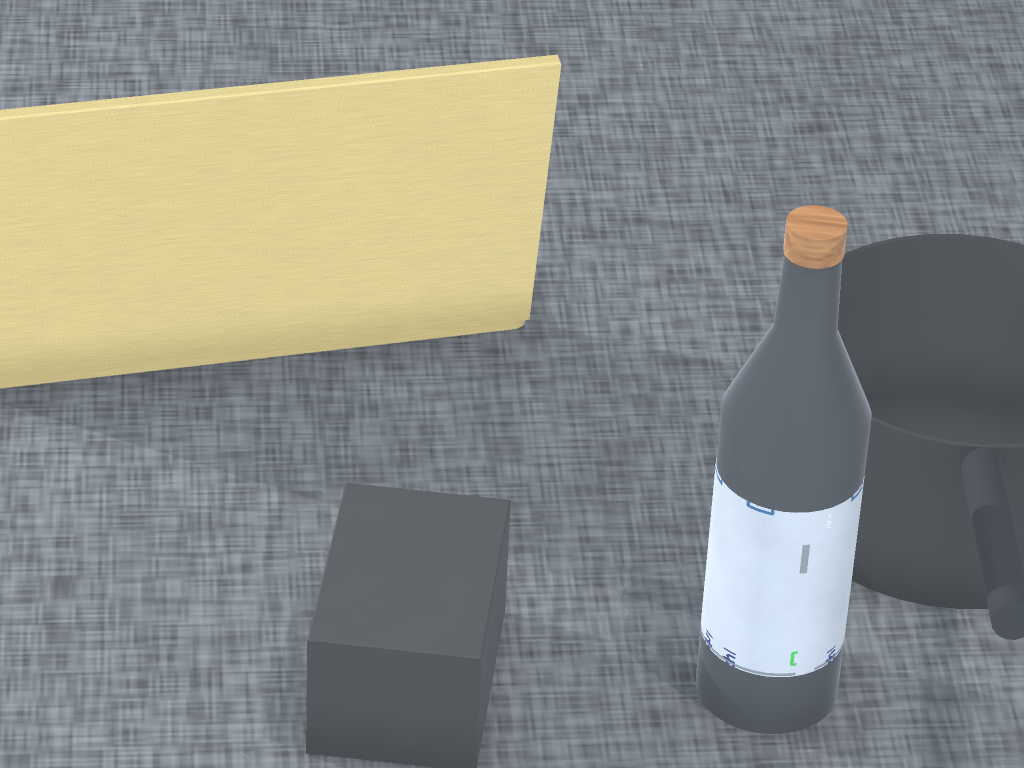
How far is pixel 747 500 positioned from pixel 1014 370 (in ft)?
1.159

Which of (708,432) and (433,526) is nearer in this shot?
(433,526)

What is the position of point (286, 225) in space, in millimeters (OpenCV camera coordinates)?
(-129, -91, 2151)

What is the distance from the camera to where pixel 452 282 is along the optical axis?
2.219 metres

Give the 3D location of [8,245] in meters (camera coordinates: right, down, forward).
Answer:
(-0.282, -0.078, 2.110)

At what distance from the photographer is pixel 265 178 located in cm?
211.9

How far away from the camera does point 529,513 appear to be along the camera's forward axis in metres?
2.124

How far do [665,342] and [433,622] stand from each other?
39.0 cm

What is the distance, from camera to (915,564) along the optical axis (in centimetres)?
205.8

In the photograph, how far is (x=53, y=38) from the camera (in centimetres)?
250.5

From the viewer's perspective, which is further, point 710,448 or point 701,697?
point 710,448

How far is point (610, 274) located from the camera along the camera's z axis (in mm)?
2314

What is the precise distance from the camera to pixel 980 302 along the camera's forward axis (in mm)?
2182

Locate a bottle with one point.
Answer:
(786, 502)

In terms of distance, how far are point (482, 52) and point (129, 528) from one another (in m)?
0.548

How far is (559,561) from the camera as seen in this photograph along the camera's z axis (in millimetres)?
2091

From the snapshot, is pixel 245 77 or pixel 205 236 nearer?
pixel 205 236

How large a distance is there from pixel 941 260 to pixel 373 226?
32.8 cm
